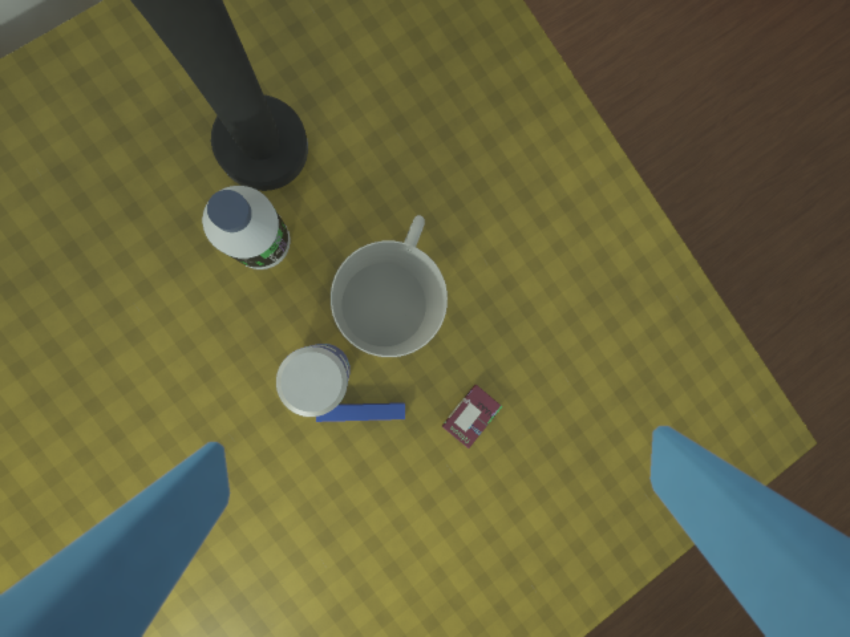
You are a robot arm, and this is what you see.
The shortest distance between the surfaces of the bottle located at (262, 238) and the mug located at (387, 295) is 6.1 cm.
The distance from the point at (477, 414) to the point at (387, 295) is 15.2 cm.
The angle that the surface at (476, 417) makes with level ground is 0 deg.
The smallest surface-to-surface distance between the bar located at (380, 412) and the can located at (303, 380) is 0.8 cm.
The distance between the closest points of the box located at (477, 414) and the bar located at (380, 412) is 3.9 cm.
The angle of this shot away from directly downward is 7 deg.
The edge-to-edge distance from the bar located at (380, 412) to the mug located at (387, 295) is 5.6 cm.
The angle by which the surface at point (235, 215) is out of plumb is 90 deg.
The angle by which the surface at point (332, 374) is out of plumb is 89 deg.
